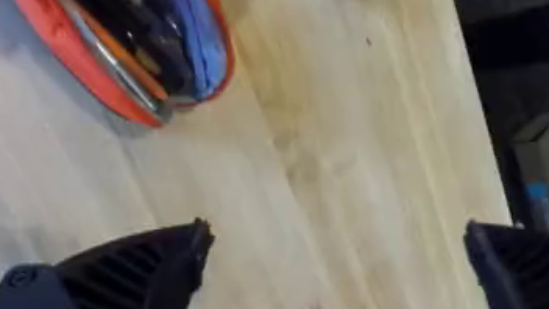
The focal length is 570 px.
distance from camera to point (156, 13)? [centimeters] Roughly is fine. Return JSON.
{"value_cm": 47}
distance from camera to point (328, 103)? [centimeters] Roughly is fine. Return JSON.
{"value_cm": 60}
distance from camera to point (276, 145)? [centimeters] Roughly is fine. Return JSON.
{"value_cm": 57}
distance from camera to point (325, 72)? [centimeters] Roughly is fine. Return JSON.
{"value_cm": 60}
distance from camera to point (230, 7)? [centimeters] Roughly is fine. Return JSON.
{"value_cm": 54}
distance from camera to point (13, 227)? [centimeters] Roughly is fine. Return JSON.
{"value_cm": 44}
